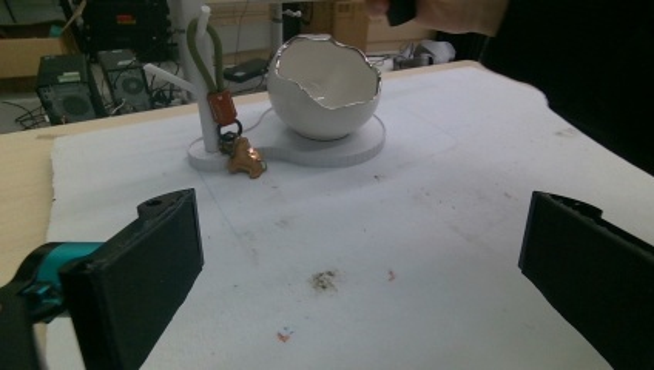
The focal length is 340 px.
Prompt: Tell me the width of the eggshell bowl in the real world.
Response: About 12.9 cm.

